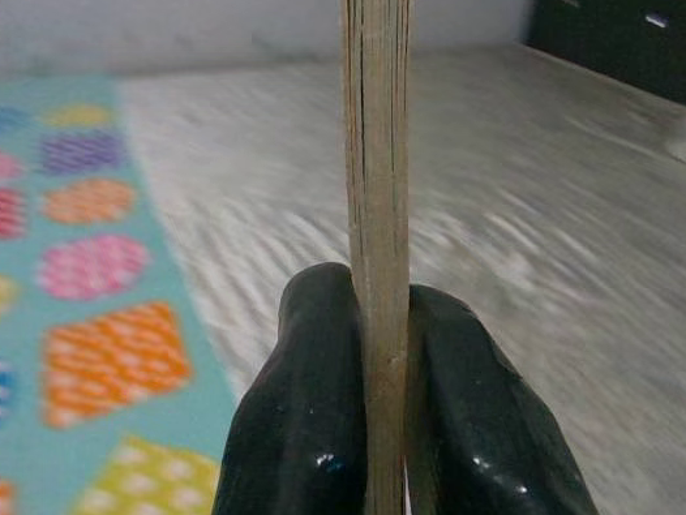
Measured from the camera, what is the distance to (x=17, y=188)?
74.5cm

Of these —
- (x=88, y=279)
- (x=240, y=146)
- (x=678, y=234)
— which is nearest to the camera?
(x=88, y=279)

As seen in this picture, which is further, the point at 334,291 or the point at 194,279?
the point at 194,279

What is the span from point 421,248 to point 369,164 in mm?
621

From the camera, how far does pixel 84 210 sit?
71.4cm

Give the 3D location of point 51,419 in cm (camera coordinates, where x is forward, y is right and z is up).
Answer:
(45.0, -25.1, -13.9)

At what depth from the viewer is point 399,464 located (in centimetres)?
8.5

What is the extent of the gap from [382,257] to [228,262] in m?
0.582

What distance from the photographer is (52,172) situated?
2.579 ft

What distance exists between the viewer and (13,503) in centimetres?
38.8

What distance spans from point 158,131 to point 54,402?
1.942ft

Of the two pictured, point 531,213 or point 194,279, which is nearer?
point 194,279

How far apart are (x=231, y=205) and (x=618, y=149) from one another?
2.446ft

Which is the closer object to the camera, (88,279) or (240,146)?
(88,279)

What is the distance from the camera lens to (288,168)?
85.0 centimetres

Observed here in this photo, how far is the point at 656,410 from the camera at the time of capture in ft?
1.624

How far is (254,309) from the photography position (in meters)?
0.578

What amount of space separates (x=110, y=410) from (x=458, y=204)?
1.790 feet

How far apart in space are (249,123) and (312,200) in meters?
0.302

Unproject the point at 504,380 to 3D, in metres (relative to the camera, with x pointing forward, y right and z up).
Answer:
(0.068, 0.021, -0.016)

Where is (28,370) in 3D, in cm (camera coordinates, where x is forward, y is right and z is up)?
(49.1, -29.5, -10.7)

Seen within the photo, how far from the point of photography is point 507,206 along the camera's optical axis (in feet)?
2.606

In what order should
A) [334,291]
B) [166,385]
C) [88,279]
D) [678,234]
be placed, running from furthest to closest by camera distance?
[678,234], [88,279], [166,385], [334,291]
